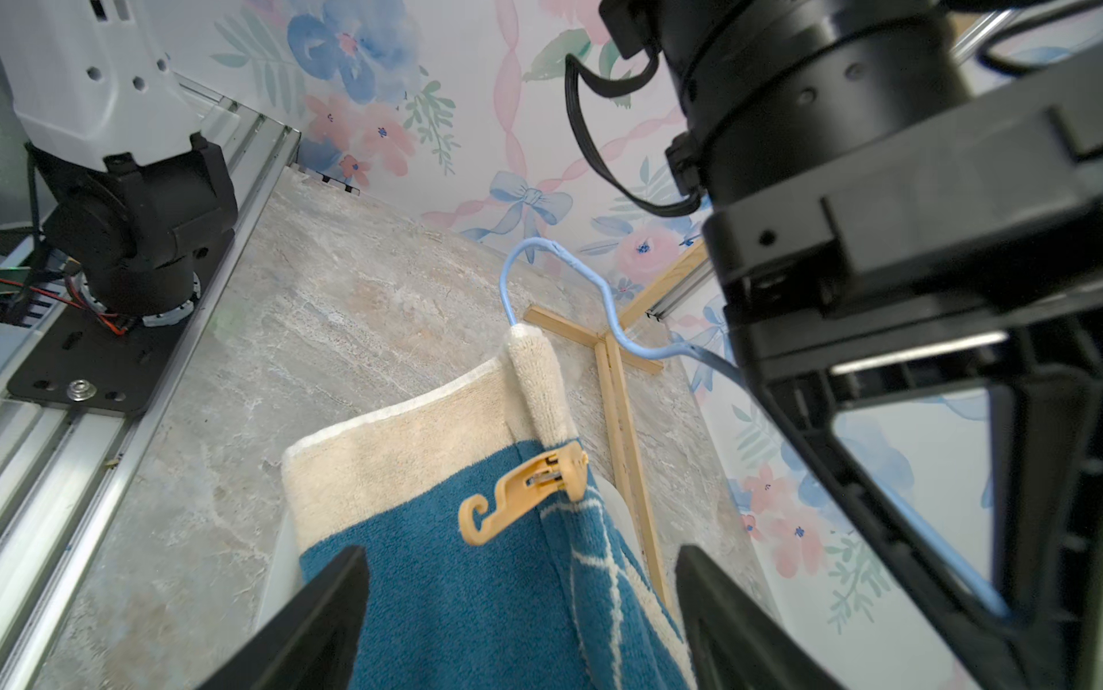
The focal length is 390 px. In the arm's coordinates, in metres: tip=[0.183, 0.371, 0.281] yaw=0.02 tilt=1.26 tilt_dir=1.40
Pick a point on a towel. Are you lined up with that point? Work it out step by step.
Towel: pixel (454, 596)
Spot straight below the gripper: (394, 632)
Gap right in the picture ≈ 0.021 m
Gap up in the picture ≈ 0.014 m
Picture right, in the arm's axes = (cos(yaw), sin(yaw)) = (cos(0.02), sin(0.02)) = (1.000, 0.020)
Picture up, in the arm's axes = (-sin(yaw), cos(yaw)) = (-0.020, 1.000)
Move = gap right × picture right + gap up × picture up = 0.021 × (1.000, 0.020) + 0.014 × (-0.020, 1.000) = (0.021, 0.014) m
Target = tip + move = (0.183, 0.371) + (0.021, 0.014) = (0.204, 0.385) m
Distance to move = √(0.021² + 0.014²) = 0.025 m
Lined up (within 0.02 m)? 0.025 ≥ 0.02, so no
